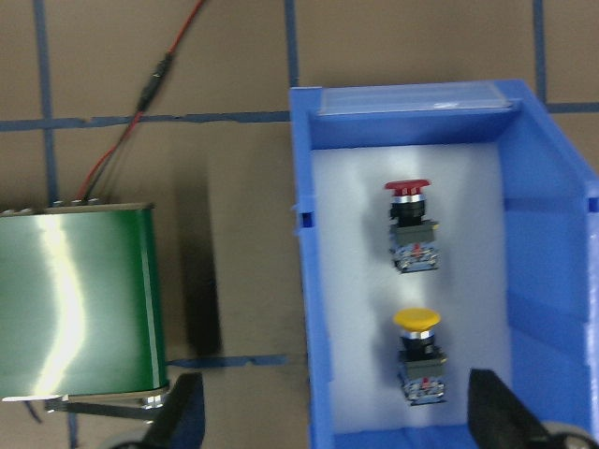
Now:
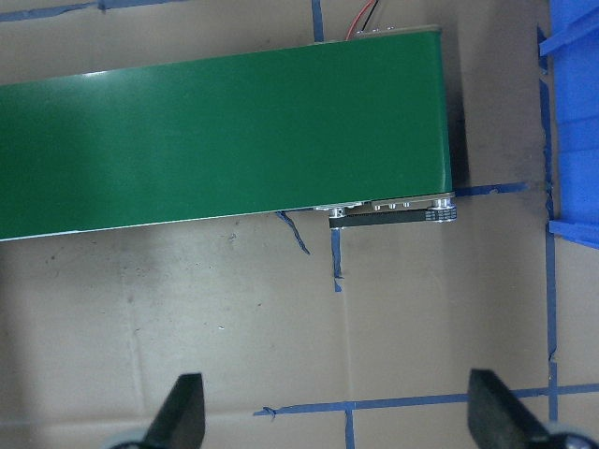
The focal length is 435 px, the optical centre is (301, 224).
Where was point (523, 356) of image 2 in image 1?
out of view
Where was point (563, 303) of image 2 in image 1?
out of view
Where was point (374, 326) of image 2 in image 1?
out of view
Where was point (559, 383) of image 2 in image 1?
out of view
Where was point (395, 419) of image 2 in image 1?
out of view
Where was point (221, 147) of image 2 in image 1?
out of view
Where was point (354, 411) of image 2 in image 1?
out of view
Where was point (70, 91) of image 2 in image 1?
out of view
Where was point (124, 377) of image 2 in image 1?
out of view
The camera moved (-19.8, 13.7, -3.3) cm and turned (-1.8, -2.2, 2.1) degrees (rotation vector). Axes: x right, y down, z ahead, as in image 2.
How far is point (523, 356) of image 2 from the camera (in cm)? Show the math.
Same point in image 1: out of view, so can't triangulate
Estimated depth ≈ 50.1 cm
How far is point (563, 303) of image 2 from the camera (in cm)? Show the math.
Same point in image 1: out of view, so can't triangulate
Estimated depth ≈ 49.3 cm
